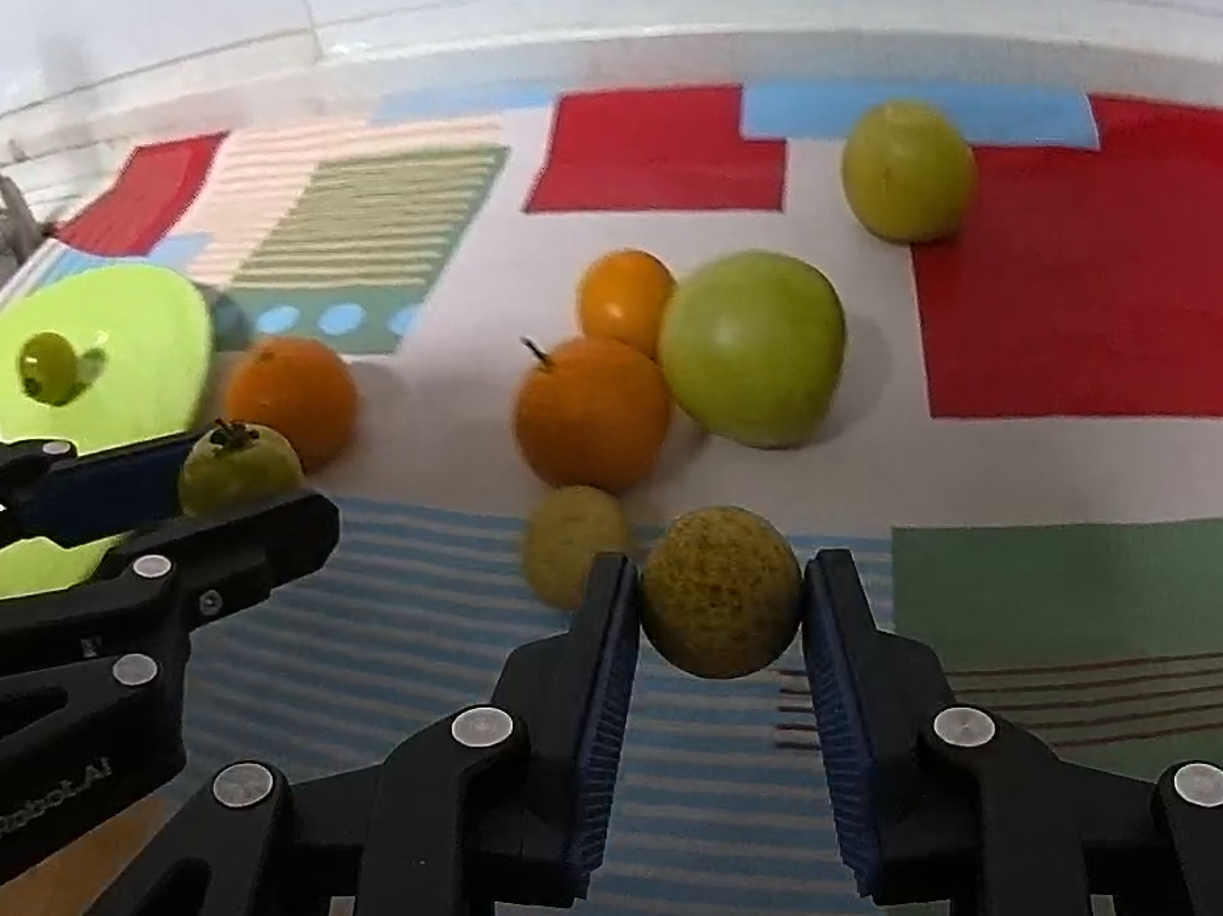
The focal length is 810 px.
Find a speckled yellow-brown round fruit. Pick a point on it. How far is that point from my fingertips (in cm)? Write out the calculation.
Where the fingertips would meet: pixel (726, 579), depth ≈ 12.9 cm
Speckled yellow-brown round fruit: pixel (718, 575), depth ≈ 11.0 cm
Forward = object depth − fingertip depth = 11.0 − 12.9 = -1.9 cm
Right of the fingertips ≈ -0.1 cm
Down from the fingertips ≈ -0.6 cm
Total distance = √(forward² + right² + down²) = √((-1.9)² + (-0.1)² + (-0.6)²) = 2.0 cm
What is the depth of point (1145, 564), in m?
0.179
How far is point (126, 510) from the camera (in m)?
0.138
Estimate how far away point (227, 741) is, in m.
0.154
